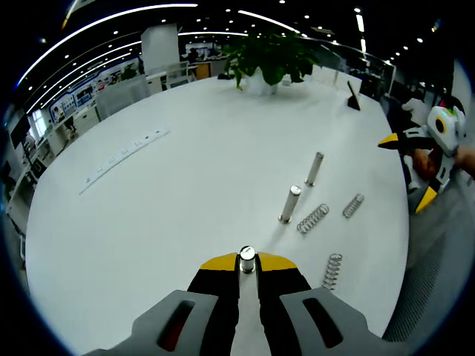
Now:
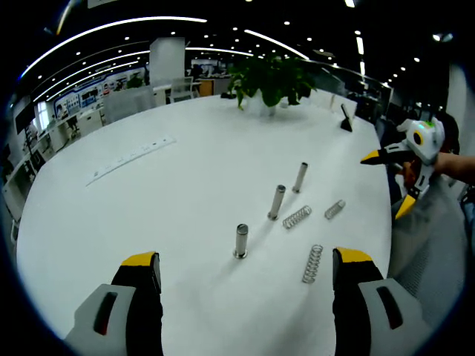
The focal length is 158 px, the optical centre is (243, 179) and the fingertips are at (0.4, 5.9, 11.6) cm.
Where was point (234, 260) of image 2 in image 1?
[243, 275]
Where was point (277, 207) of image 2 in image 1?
[290, 209]
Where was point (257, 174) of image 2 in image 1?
[263, 165]
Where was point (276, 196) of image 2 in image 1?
[289, 198]
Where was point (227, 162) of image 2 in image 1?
[228, 152]
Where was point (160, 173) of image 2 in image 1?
[155, 171]
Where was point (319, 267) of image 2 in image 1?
[337, 280]
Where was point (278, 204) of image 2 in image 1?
[292, 206]
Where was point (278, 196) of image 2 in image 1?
[292, 198]
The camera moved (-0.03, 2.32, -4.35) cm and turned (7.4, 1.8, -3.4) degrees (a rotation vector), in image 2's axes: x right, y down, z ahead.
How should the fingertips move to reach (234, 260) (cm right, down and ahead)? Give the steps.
In image 1: (243, 275)
Lens distortion: too large to triangulate
Depth ≈ 17.7 cm
Right of the camera ≈ -1.1 cm
Down from the camera ≈ 10.1 cm
Offset = (right, down, depth) − fingertips = (-1.1, 10.1, 17.7) − (0.4, 5.9, 11.6) = (-1.5, 4.2, 6.1) cm
Between the fingers? no
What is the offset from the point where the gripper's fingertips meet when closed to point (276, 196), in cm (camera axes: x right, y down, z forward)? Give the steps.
In image 1: (289, 198)
Lens distortion: small
Without the rotation = (289, 198) rotated by (-7.4, -1.8, 3.4) degrees = (283, 222)
Parallax in y = 222 − 196 = 26 px
Pixels from centre = 222 − 179 = 43 px
Depth = (focal length × move down − pixels from centre × move ahead) ÷ parallax = (158 × 2.32 − 43 × (-4.35)) ÷ 26 = (366.56 − (-187.05)) ÷ 26 = 553.61 ÷ 26 = 21.3 cm
Right of the camera = (x − centre x) × depth ÷ focal length = (276 − 243) × 21.3 ÷ 158 = 4.4 cm
Down from the camera = (y − centre y) × depth ÷ focal length = (196 − 179) × 21.3 ÷ 158 = 2.3 cm
Offset = (right, down, depth) − fingertips = (4.4, 2.3, 21.3) − (0.4, 5.9, 11.6) = (4.0, -3.6, 9.7) cm
Between the fingers? no
